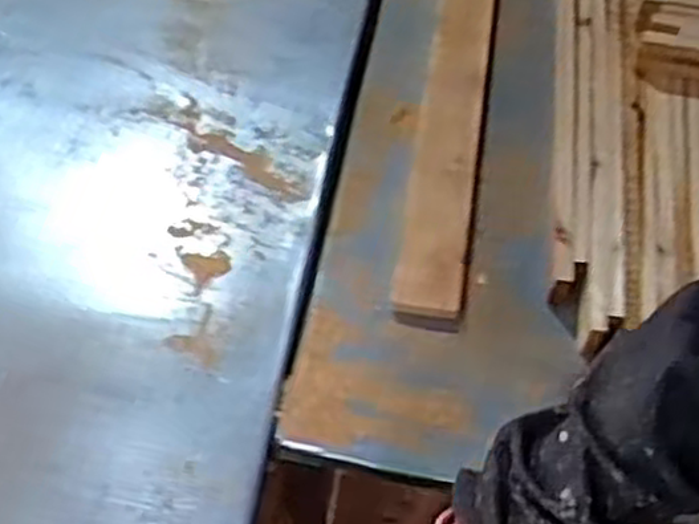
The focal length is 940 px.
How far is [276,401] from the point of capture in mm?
891

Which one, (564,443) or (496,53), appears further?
(496,53)

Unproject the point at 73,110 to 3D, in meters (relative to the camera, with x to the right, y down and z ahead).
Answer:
(-0.321, -0.176, 1.080)

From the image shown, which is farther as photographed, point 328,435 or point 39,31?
point 39,31

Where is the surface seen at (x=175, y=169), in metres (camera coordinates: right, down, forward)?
(-0.191, -0.102, 1.026)

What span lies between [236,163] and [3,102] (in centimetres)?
29.4

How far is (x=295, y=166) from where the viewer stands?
3.409ft

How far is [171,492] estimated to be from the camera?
0.83 metres

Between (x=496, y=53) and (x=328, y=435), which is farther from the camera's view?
(x=496, y=53)

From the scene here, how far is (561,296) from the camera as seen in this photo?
0.94 m

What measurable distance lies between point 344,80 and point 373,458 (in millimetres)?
468

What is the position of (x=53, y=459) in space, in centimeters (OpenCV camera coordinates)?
(-27.1, 18.1, 85.3)

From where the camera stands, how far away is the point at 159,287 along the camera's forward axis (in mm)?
951

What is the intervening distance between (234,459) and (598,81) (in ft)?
2.00

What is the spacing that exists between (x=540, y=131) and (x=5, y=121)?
614 mm

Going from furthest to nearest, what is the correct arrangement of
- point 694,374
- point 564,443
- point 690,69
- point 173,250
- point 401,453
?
1. point 690,69
2. point 173,250
3. point 401,453
4. point 564,443
5. point 694,374

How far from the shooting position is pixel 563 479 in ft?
1.87

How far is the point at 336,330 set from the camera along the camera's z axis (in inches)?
37.00

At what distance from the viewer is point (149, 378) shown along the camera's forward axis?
2.941ft

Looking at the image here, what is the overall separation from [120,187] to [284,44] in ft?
0.93

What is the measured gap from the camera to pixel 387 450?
873mm

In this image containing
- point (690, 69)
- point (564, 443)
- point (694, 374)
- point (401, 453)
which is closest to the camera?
point (694, 374)

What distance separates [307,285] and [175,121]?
26.8 centimetres
